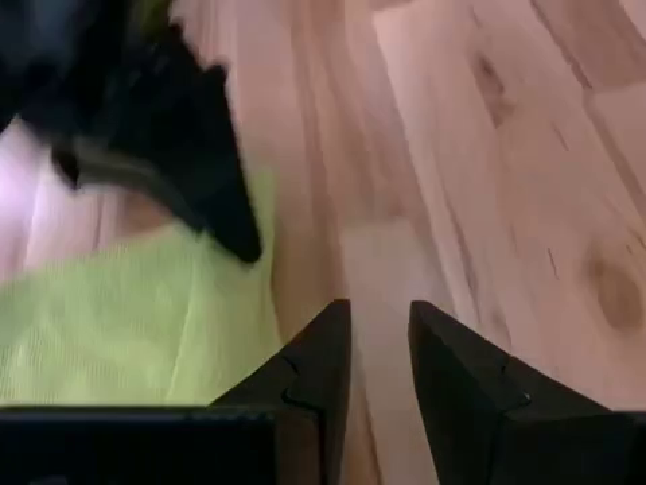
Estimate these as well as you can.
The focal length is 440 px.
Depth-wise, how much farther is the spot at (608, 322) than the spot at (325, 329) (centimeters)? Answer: ~8 cm.
